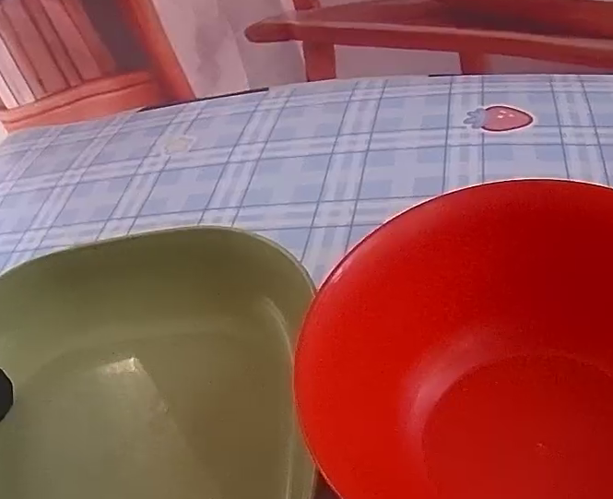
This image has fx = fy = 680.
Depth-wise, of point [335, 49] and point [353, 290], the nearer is point [353, 290].
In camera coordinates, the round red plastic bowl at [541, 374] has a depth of 19.0 centimetres.
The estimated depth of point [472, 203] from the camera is 18.8 centimetres.
